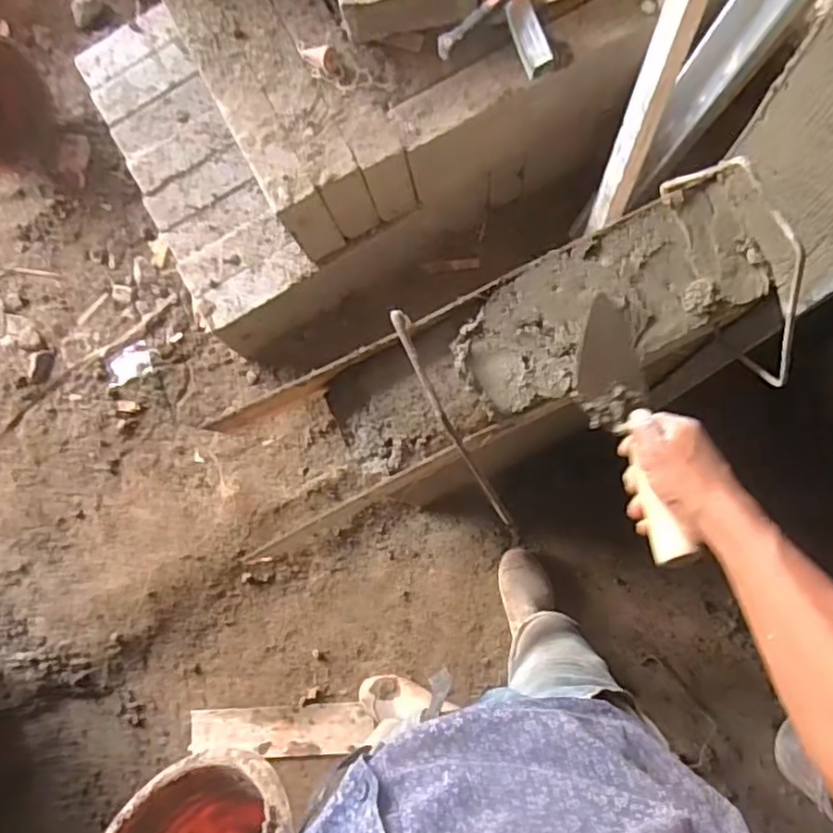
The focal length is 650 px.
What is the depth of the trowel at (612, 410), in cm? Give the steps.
Edge pixels: (591, 302), (671, 565)
True size ≈ 26.4 cm
Apparent size = √((671 - 591)² + (565 - 302)²) = 275 px
Distance from the camera = focal length × true size / apparent size = 650 × 26.4 / 275 = 62.4 cm
